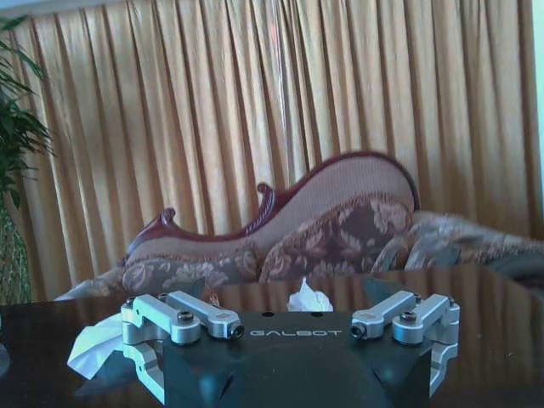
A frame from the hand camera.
Input: From the camera's point of view, which is nearer: pixel x=214, y=240 or pixel x=244, y=92?
A. pixel x=214, y=240
B. pixel x=244, y=92
Output: A.
Input: Measure pixel x=467, y=36 to pixel x=197, y=237, straight line.
A. 1.13 metres
B. 4.18 metres
C. 2.18 metres
D. 8.01 metres
Output: C.
Input: Work out how far pixel x=136, y=116 is from the camera's viewpoint.
A. 2.41 metres
B. 3.49 metres
Output: A.
Input: What depth does the camera see pixel x=174, y=107 at?
A. 1.48 metres
B. 2.37 metres
Output: B.
Input: Pixel x=197, y=237 or pixel x=269, y=116: which one is farther away from the camera?
A. pixel x=197, y=237
B. pixel x=269, y=116
Output: B.
Input: How far from pixel x=136, y=116 is pixel x=269, y=116?
A. 1.43 metres
B. 0.97 metres
Output: B.
